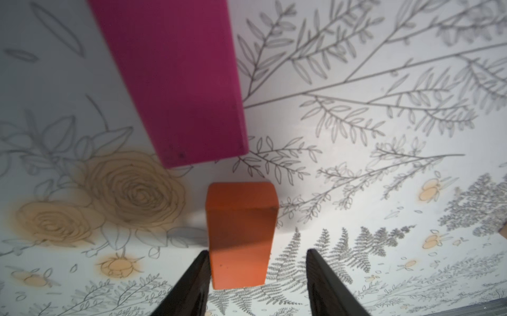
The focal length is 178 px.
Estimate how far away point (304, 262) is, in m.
0.124
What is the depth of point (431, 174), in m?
0.094
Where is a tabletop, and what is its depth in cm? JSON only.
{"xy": [383, 192], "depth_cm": 9.7}
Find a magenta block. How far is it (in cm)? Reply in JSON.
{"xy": [175, 82], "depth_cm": 4.7}
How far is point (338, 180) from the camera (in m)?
0.089
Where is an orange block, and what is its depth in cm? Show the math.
Pixel: (242, 235)
Opposite edges: (208, 237), (274, 232)
Size in the image = √((274 - 208)² + (237 - 232)²) = 66 px
True size ≈ 3.0 cm
Distance from the camera = focal length · true size / size in the image = 178 · 3.0 / 66 = 8.1 cm
